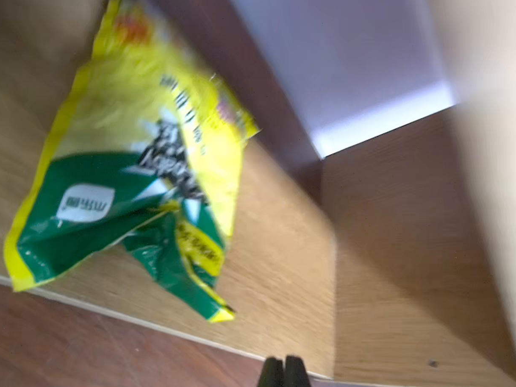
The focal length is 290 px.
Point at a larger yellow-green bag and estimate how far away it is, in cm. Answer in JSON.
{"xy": [137, 177], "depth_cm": 11.5}
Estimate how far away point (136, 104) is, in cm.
12.7
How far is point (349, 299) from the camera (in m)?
0.285
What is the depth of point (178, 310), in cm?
16.1
